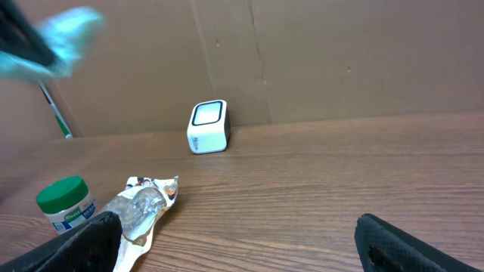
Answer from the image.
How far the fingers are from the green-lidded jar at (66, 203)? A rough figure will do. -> Estimated at 39 cm.
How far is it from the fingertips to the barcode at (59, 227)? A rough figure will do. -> Around 41 cm to the barcode at (59, 227).
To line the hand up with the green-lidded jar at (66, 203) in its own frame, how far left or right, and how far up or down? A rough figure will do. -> Shift 26 cm left and 18 cm down.
